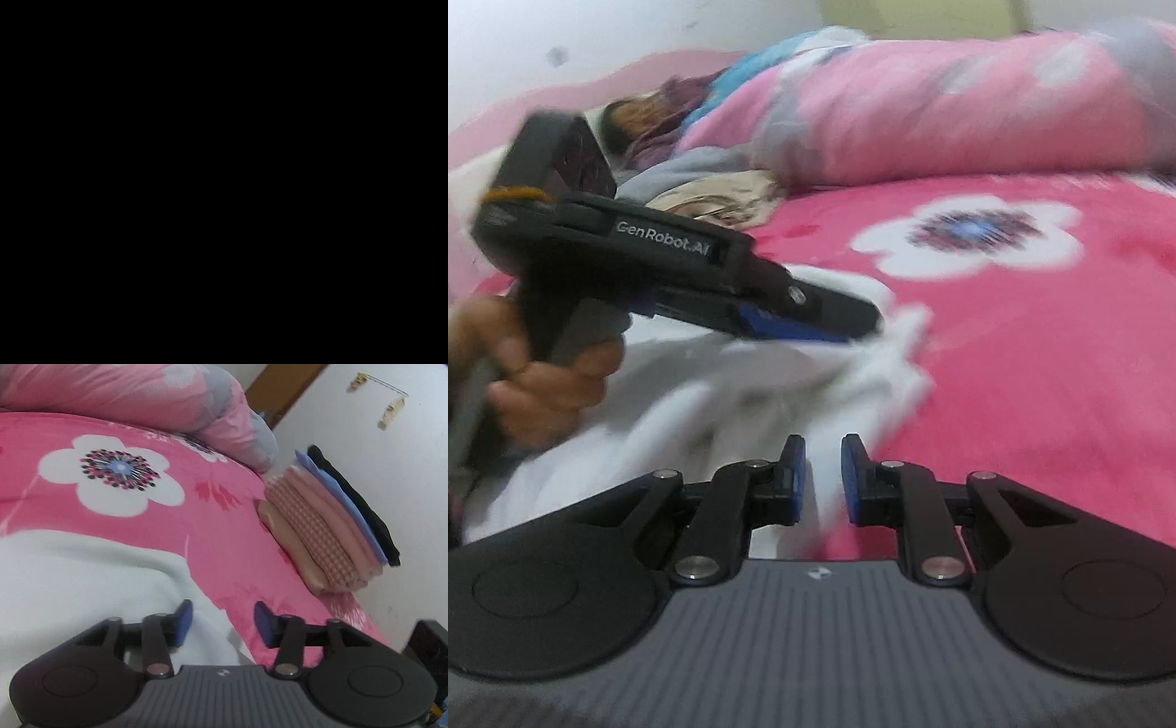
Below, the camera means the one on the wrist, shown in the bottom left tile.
distance camera to the pink flowered bedsheet at (221, 536):
32.3 cm
the rolled pink duvet at (133, 391) ↔ the pink flowered bedsheet at (221, 536) distance:
38.1 cm
distant one of the rolled pink duvet at (133, 391), the surface at (194, 558):
the rolled pink duvet at (133, 391)
estimated depth of the surface at (306, 413):
152.1 cm
the surface at (112, 473) camera depth:
26.9 cm
the surface at (394, 498) rearward offset from the surface at (290, 570):
58.0 cm
the surface at (358, 552) depth (from camera):
32.6 cm
